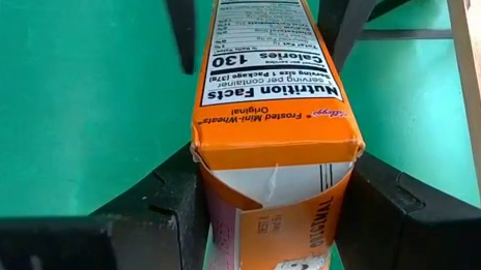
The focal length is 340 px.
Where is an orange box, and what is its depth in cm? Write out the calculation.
Location: (269, 103)
Endpoints: (192, 131), (360, 131)
Size in the image = 360 - 192 = 168 px
Physical size ≈ 3.5 cm
Distance from the camera = focal length · physical size / size in the image = 340 · 3.5 / 168 = 7.1 cm
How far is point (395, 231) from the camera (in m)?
0.063
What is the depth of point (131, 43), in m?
0.289
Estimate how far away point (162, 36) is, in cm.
29.8
